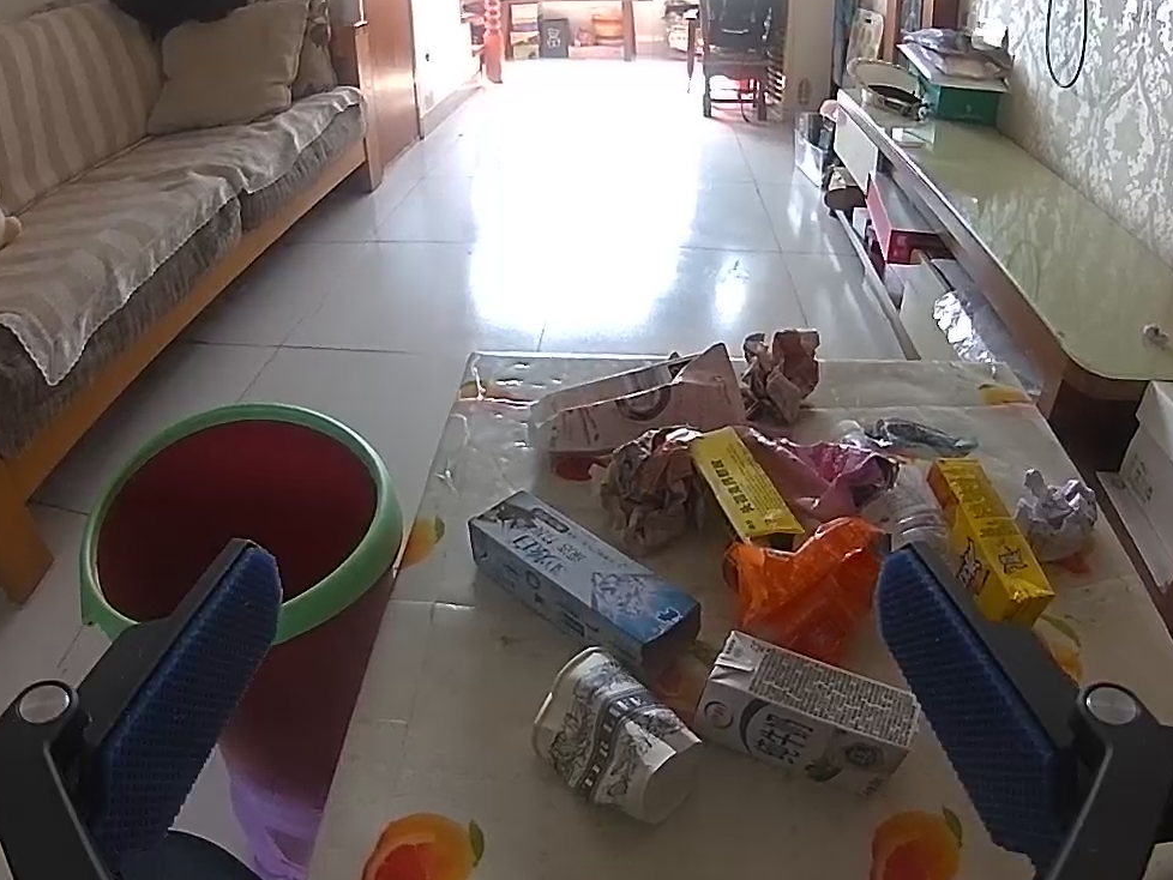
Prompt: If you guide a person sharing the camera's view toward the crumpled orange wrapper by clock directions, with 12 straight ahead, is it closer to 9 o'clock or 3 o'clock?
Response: 3 o'clock

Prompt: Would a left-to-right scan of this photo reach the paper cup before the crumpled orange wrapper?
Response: yes

